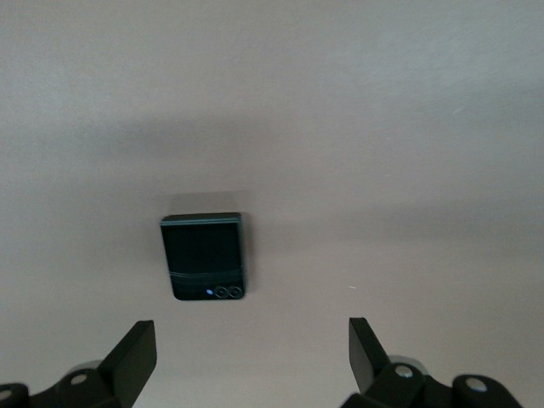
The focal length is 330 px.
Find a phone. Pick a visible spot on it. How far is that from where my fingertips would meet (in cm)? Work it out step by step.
Where the fingertips would meet: pixel (252, 325), depth ≈ 16.4 cm
Phone: pixel (205, 256), depth ≈ 29.8 cm
Ahead = object depth - fingertip depth = 29.8 - 16.4 = 13.4 cm
Right of the fingertips ≈ -5.1 cm
Down from the fingertips ≈ -1.4 cm
Straight-line distance = sqrt(ahead^2 + right^2 + down^2) = sqrt(13.4^2 + (-5.1)^2 + (-1.4)^2) = 14.4 cm
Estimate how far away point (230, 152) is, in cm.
28.3
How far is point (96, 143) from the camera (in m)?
0.285
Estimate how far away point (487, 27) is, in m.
0.246
